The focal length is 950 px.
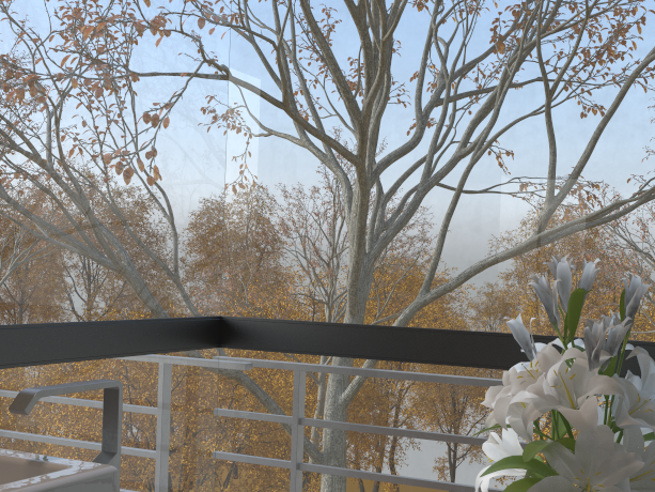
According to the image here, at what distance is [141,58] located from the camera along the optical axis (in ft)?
16.2

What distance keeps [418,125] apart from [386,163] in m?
0.90

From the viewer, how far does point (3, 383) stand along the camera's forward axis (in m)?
49.4

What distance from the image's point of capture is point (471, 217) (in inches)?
187

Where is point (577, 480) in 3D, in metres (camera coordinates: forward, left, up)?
(1.75, -0.47, -0.44)

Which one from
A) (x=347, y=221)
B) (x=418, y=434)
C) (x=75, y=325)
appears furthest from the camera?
(x=347, y=221)

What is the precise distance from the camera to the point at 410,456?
15.3 ft

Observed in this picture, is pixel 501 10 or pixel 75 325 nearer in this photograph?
pixel 75 325

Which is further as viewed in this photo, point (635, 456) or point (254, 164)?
point (254, 164)

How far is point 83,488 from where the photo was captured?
1619mm

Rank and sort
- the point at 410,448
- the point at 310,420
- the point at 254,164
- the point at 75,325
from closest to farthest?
1. the point at 75,325
2. the point at 410,448
3. the point at 254,164
4. the point at 310,420

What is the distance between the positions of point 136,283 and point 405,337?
1229 cm

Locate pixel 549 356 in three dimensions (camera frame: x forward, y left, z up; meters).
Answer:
(1.81, -0.43, -0.21)

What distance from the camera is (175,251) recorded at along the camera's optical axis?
14997 millimetres

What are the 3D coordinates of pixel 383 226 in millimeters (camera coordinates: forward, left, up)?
(17825, -1045, 368)

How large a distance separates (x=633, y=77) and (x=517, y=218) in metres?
10.3

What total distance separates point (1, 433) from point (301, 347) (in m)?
4.85

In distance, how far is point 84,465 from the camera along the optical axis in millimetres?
1692

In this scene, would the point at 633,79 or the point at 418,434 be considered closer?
the point at 418,434

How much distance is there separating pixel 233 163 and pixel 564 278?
3842 mm

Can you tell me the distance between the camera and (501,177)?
4545 millimetres

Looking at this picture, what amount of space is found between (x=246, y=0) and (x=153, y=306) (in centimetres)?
687

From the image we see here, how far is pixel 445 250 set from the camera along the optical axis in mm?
4818
